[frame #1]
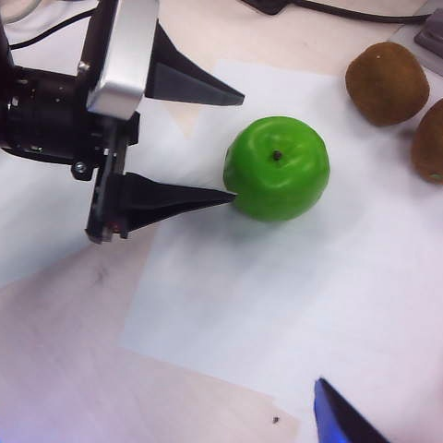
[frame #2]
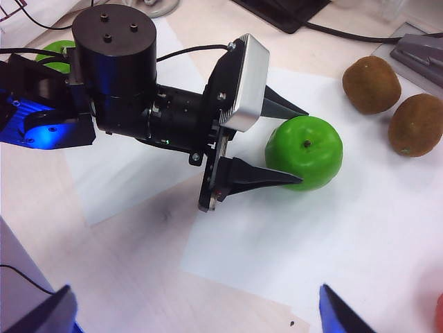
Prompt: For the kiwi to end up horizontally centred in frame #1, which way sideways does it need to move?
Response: left

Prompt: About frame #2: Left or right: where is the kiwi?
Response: right

